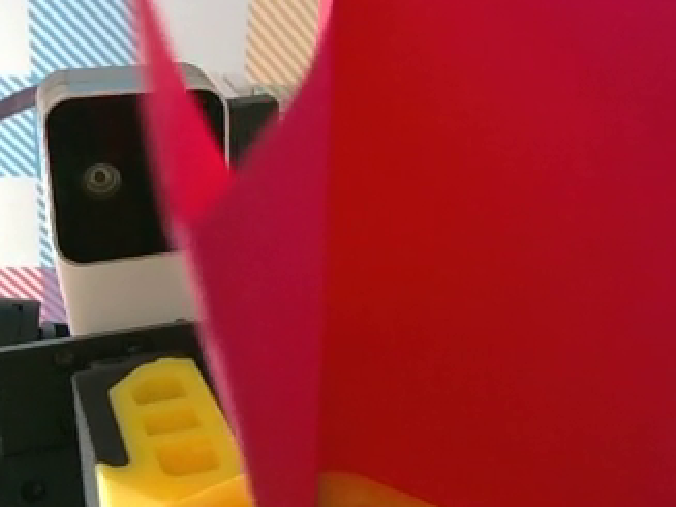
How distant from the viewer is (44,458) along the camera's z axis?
0.611 ft

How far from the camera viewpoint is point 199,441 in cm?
15.0

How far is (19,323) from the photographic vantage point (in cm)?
26.2

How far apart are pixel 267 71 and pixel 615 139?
52.4cm

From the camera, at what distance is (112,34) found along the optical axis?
62.1 cm

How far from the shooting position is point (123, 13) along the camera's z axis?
24.30 inches

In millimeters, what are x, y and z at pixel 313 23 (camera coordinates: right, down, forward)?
(-21, -187, 653)

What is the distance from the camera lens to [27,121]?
62.8cm

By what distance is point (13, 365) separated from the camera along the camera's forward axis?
183mm

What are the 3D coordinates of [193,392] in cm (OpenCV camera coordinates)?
(-3.0, 2.8, 16.5)

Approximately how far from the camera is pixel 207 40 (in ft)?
2.092

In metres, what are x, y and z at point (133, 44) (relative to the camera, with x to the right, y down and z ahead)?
(-0.163, -0.166, 0.628)

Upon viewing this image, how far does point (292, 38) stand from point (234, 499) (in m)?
0.605

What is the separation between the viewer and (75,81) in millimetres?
181
